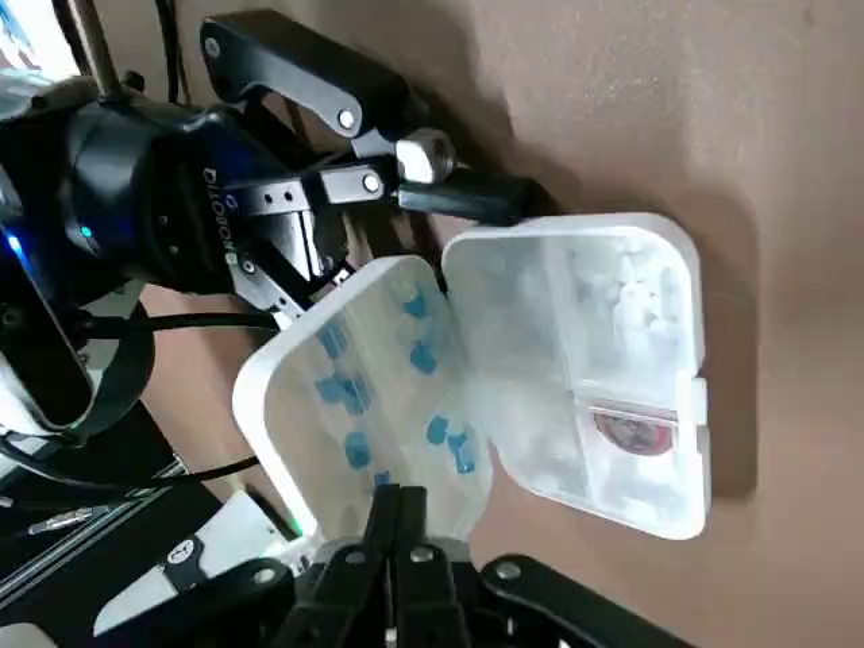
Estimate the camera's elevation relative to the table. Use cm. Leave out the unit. 12.9
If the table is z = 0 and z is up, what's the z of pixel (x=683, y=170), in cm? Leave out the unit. 0.0
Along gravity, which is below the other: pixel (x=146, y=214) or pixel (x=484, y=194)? pixel (x=484, y=194)
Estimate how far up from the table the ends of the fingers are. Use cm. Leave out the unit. 7.5
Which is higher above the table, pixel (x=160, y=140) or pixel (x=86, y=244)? pixel (x=86, y=244)
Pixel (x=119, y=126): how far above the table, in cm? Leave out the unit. 6.6
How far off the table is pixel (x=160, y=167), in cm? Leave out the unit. 6.5
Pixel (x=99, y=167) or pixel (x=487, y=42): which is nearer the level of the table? pixel (x=487, y=42)
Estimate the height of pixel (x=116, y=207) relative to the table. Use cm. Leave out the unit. 8.1
